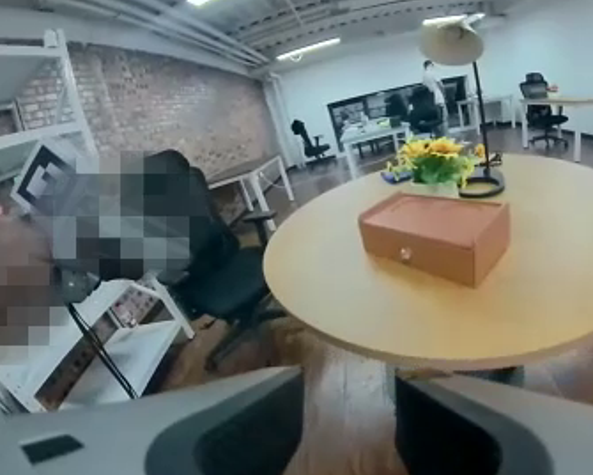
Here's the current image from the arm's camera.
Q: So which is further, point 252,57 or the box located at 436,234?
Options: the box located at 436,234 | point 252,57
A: point 252,57
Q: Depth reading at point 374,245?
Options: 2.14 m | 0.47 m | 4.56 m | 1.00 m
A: 0.47 m
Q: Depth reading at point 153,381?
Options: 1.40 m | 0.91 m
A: 1.40 m
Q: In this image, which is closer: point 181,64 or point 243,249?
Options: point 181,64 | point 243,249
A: point 243,249
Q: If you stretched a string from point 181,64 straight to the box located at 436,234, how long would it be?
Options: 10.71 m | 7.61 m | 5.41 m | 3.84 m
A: 3.84 m
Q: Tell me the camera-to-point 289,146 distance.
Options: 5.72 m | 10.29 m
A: 5.72 m
